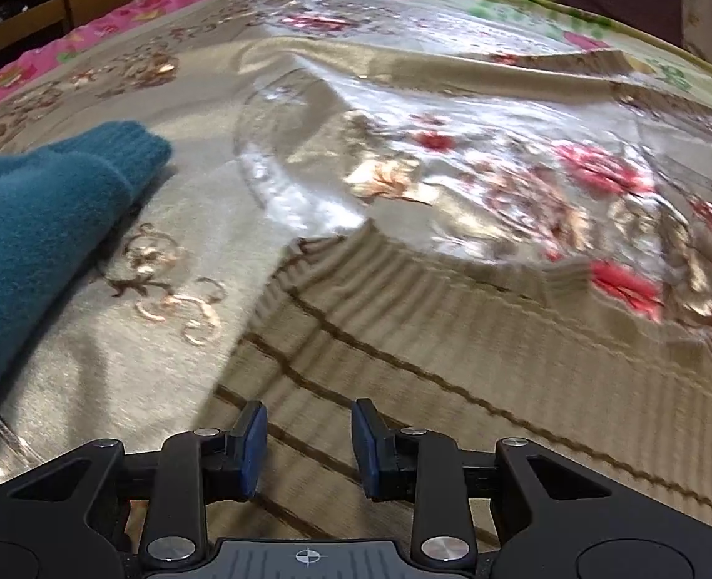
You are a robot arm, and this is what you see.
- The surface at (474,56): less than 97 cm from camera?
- yes
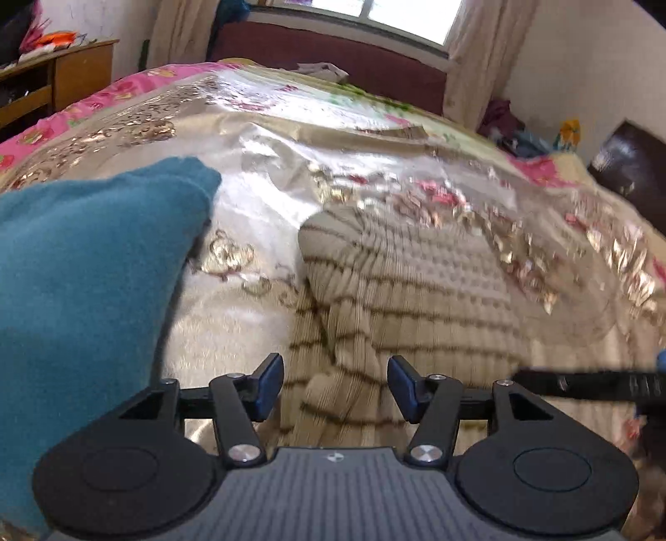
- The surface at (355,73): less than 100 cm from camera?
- no
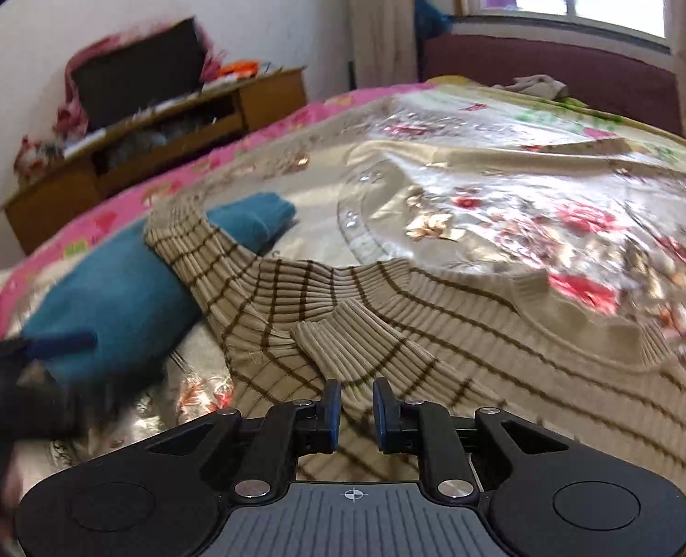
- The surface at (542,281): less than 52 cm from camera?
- yes
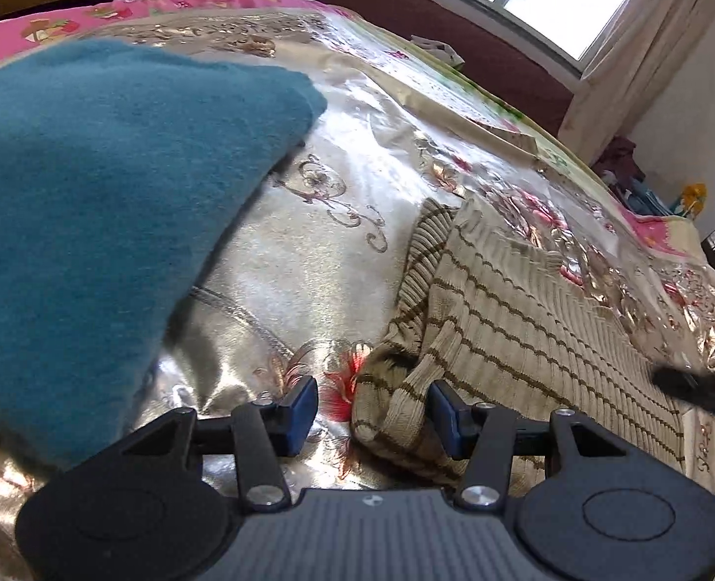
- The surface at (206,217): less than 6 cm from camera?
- no
